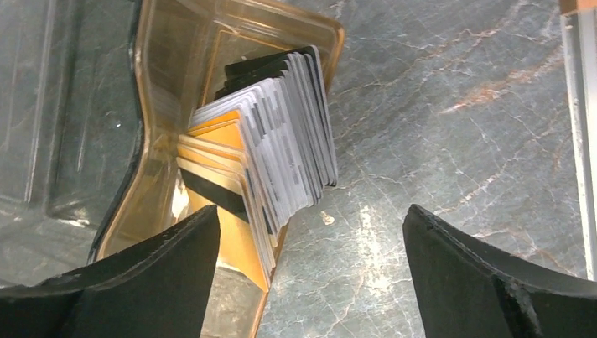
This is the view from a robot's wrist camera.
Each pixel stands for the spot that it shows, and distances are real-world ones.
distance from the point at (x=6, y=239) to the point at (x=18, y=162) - 5.5cm
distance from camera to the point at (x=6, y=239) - 24.9cm
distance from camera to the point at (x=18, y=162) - 23.6cm
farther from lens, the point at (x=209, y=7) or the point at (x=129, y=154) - The point at (x=129, y=154)
